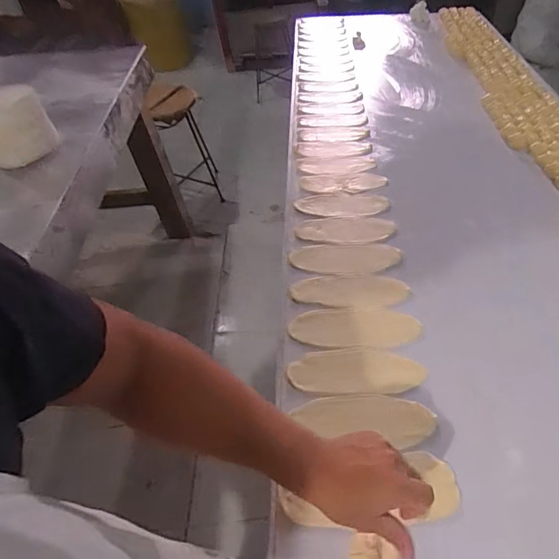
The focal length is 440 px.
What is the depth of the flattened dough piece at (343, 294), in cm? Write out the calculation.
Opposite edges: (290, 291), (410, 291)
Actual size ≈ 20.7 cm
Size in the image = 410 − 290 = 120 px
Distance from the camera = focal length × actual size / size in the image = 440 × 20.7 / 120 = 75.9 cm
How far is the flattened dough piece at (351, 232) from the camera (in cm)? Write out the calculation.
Opposite edges: (293, 231), (396, 229)
Actual size ≈ 20.3 cm
Size in the image = √((396 − 293)² + (231 − 229)²) = 103 px
Distance from the camera = focal length × actual size / size in the image = 440 × 20.3 / 103 = 86.7 cm
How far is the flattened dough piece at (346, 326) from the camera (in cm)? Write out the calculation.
Opposite edges: (287, 328), (421, 328)
Actual size ≈ 21.3 cm
Size in the image = 421 − 287 = 134 px
Distance from the camera = focal length × actual size / size in the image = 440 × 21.3 / 134 = 69.9 cm
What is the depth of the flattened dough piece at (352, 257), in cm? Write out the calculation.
Opposite edges: (288, 260), (401, 258)
Actual size ≈ 20.9 cm
Size in the image = √((401 − 288)² + (260 − 258)²) = 113 px
Distance from the camera = focal length × actual size / size in the image = 440 × 20.9 / 113 = 81.4 cm
